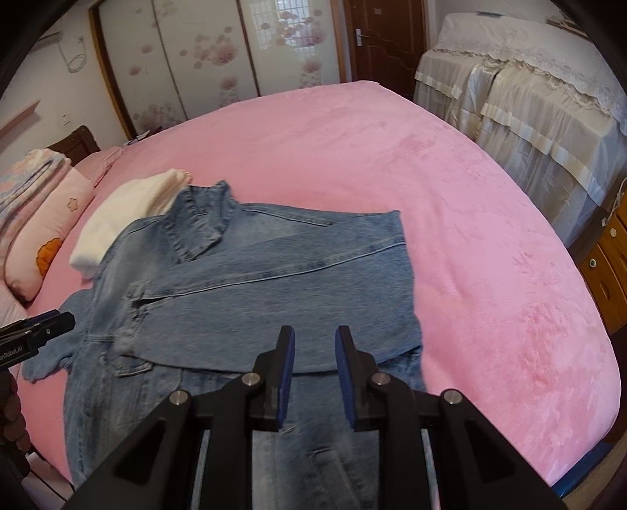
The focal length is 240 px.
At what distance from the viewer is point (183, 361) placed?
251 millimetres

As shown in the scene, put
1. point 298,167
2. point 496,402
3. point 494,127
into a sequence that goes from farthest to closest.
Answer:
point 494,127, point 298,167, point 496,402

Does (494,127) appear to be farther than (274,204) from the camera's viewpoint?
Yes

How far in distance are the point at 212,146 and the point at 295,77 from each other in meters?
1.477

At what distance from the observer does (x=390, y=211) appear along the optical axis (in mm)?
331

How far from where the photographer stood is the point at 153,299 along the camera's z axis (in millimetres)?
317

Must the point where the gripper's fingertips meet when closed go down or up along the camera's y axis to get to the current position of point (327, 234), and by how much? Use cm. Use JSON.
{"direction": "up", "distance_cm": 8.7}

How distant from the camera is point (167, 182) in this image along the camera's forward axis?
43.9cm

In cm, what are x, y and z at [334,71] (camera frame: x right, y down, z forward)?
(17.4, -166.7, 150.5)

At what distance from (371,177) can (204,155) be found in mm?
542

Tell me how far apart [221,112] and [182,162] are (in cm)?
65.1

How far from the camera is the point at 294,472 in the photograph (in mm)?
166

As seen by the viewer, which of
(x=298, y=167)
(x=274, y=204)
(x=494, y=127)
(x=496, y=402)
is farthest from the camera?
(x=494, y=127)

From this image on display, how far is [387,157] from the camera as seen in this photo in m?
0.463

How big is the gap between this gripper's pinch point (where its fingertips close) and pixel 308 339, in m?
0.128

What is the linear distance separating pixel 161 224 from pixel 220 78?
1.938 meters

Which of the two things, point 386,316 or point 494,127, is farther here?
point 494,127

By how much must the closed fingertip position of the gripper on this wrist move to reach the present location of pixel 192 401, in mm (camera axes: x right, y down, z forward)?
(-44, 10, -61)

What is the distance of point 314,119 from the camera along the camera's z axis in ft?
2.272

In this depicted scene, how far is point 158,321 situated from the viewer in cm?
29.3

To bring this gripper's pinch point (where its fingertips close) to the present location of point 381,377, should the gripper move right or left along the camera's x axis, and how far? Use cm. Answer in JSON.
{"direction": "right", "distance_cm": 2.3}

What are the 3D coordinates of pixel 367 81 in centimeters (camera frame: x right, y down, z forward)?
(31.9, -111.4, 107.4)

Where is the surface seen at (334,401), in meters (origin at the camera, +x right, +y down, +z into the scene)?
(0.020, 0.127, 0.208)

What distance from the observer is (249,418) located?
65 mm

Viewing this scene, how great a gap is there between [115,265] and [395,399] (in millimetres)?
480

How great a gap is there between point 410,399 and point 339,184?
406mm
